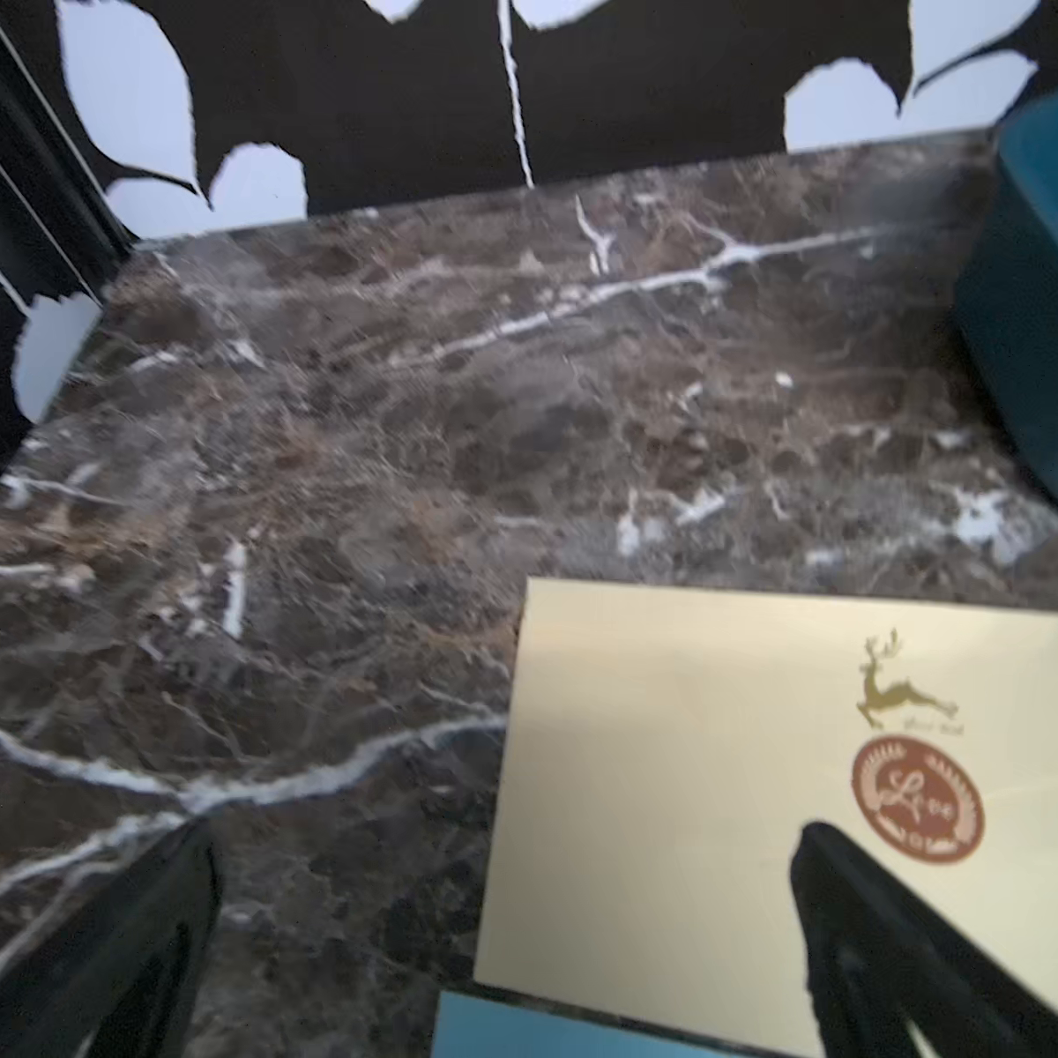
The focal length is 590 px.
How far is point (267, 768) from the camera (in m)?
0.185
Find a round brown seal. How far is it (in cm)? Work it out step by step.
Pixel: (913, 791)
Endpoints: (881, 836), (955, 762)
Apparent size = √((955 - 881)² + (836 - 762)²) = 105 px
Actual size ≈ 2.9 cm
Distance = focal length · actual size / apparent size = 590 · 2.9 / 105 = 16.3 cm
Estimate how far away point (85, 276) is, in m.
0.402
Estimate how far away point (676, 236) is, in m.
0.312
